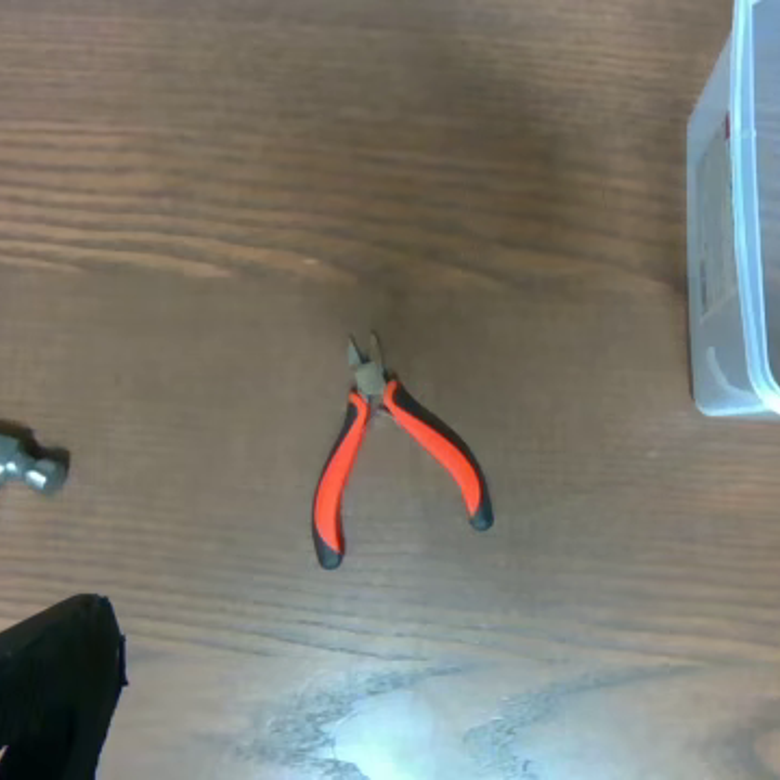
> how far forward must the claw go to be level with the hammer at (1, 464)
About 20.0 centimetres.
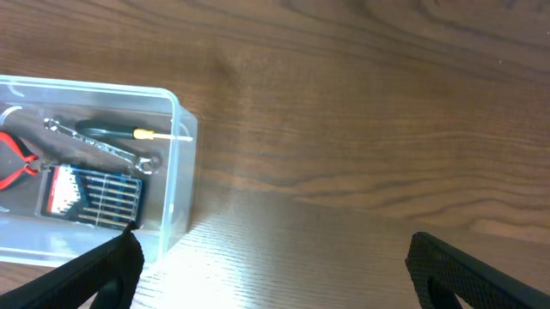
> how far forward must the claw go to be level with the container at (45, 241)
About 20.4 centimetres.
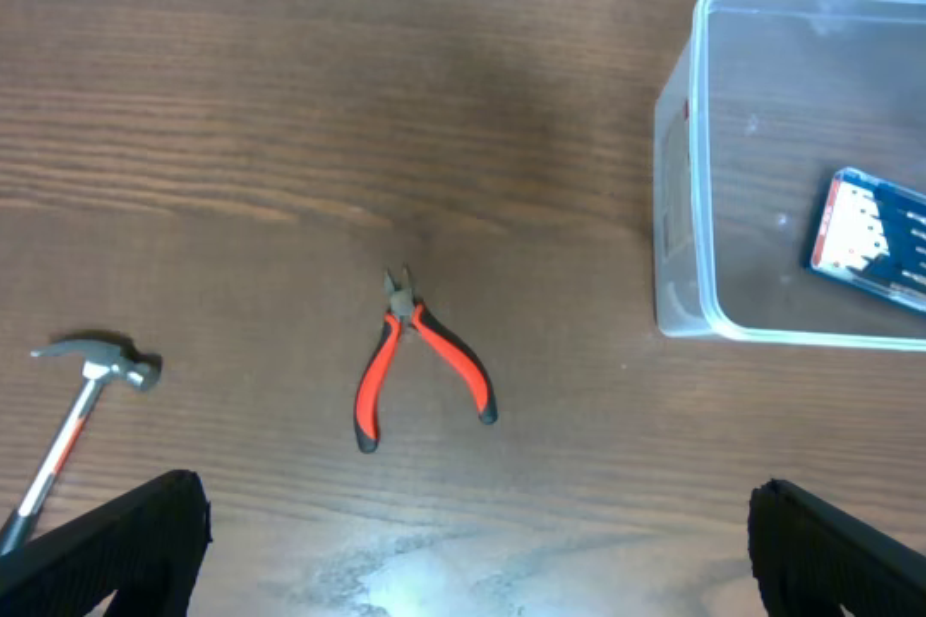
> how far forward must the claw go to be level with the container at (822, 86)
About 32.8 centimetres.
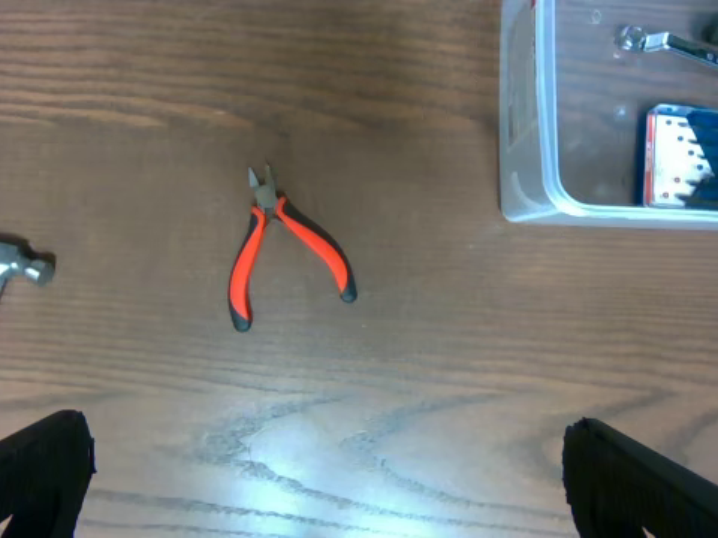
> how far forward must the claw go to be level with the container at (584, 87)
About 28.9 centimetres.
